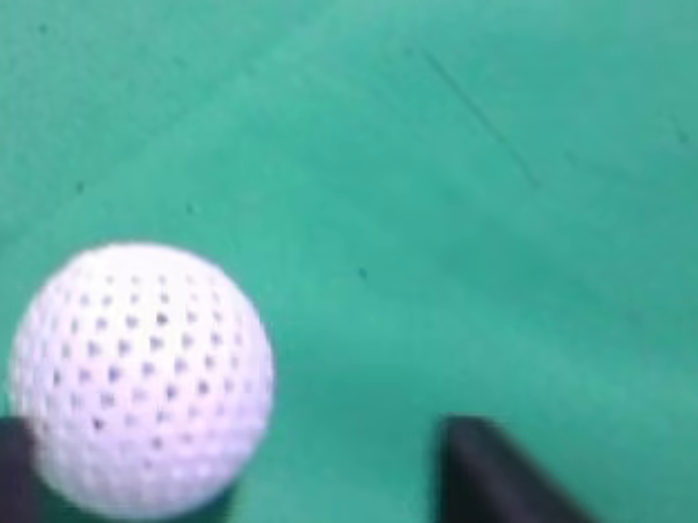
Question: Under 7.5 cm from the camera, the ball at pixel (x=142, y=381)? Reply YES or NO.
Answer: NO

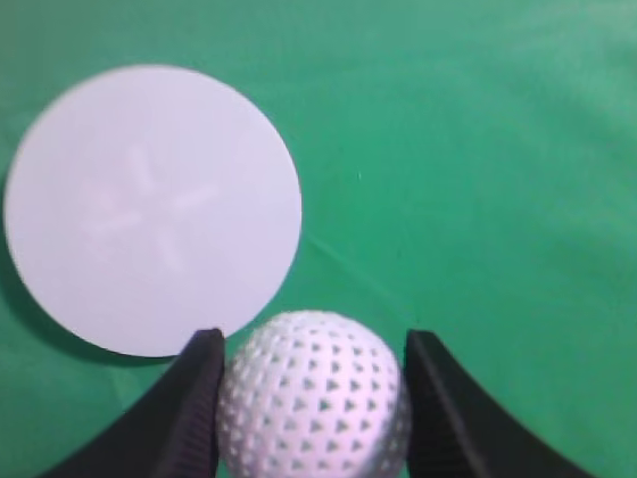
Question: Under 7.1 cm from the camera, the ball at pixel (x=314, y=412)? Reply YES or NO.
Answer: NO

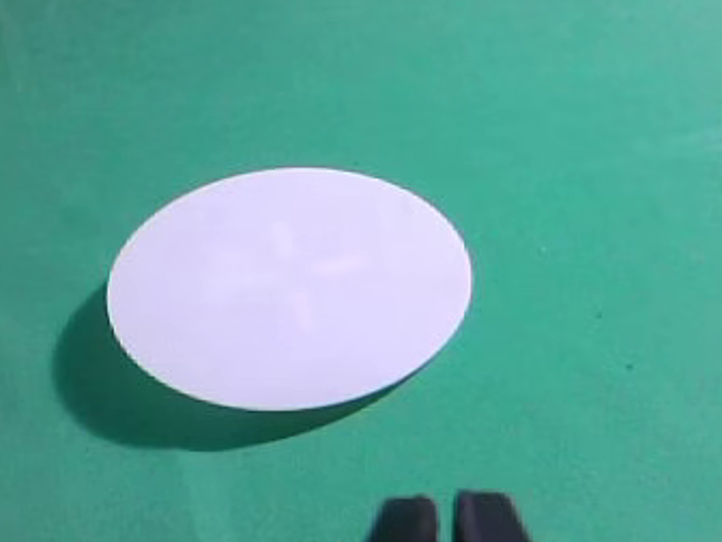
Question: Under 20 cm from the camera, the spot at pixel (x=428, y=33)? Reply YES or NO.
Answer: NO

